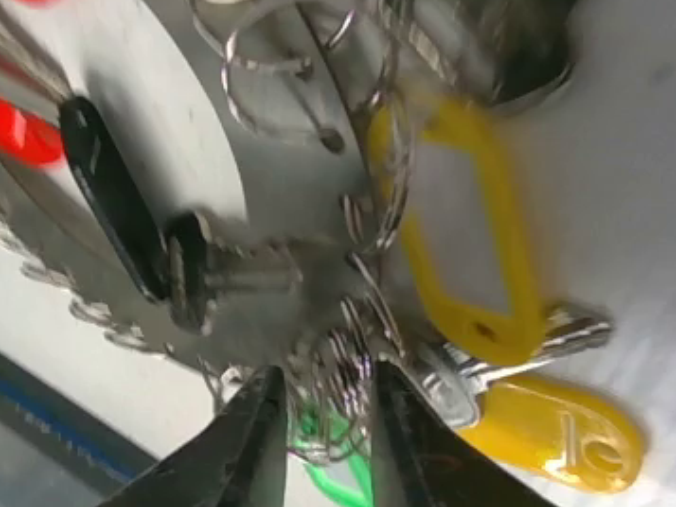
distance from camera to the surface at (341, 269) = 14.2 centimeters
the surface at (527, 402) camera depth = 13.9 centimeters
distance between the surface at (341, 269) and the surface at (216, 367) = 6.0 centimeters
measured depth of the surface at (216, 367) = 18.9 centimeters
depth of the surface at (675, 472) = 13.3 centimeters
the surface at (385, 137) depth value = 11.8 centimeters
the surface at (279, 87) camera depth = 12.1 centimeters
